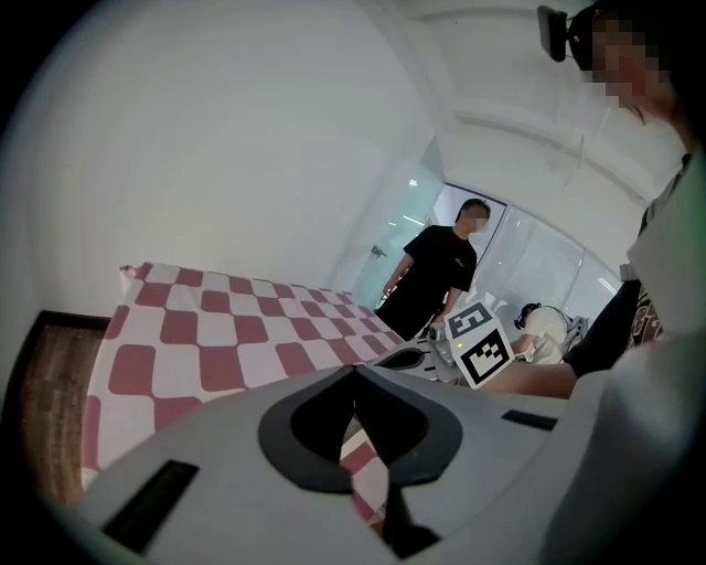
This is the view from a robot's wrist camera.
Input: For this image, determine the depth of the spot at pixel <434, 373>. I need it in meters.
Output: 0.177 m.
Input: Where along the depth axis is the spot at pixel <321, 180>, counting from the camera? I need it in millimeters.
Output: 1014 mm.
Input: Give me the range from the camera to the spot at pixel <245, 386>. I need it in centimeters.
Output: 20.1 cm.
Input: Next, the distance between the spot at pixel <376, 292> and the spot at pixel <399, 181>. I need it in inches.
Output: 54.2 in.
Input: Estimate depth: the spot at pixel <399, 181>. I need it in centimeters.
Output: 146.0 cm.
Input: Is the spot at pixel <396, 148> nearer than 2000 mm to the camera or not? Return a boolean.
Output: True
